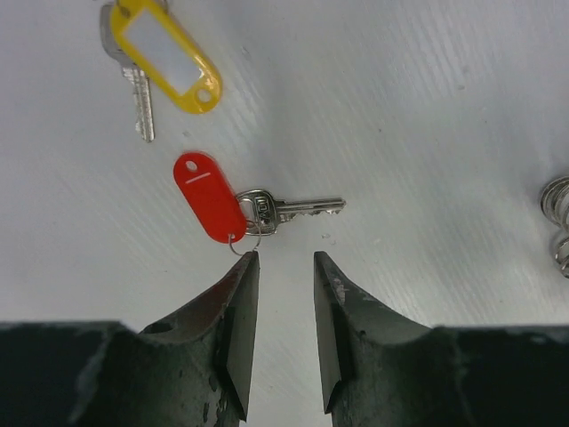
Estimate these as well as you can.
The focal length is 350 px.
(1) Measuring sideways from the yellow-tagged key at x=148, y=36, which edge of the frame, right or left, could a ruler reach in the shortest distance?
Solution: Left
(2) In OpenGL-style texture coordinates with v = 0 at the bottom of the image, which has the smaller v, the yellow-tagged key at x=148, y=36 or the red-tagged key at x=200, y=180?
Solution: The red-tagged key
